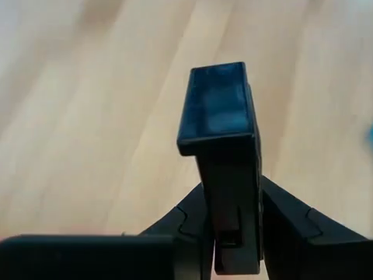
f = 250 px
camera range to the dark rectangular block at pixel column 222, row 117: 6.1 centimeters
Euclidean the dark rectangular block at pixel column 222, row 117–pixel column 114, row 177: 21.7 centimeters
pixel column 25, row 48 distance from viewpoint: 33.6 centimeters
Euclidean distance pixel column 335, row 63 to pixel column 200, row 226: 31.7 centimeters
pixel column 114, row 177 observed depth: 25.8 centimeters
